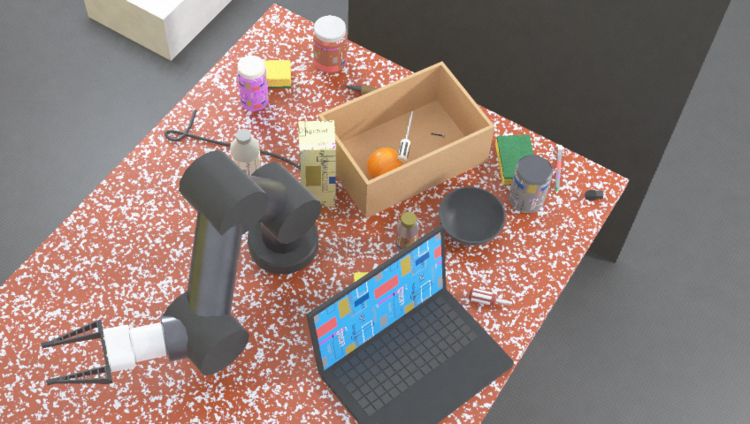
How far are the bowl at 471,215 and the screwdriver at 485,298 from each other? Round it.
0.2m
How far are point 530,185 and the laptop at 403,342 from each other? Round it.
0.4m
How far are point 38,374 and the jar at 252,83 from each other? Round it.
0.7m
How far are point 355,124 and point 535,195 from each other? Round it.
0.4m
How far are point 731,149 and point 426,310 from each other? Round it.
1.7m
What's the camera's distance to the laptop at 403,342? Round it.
2.0m
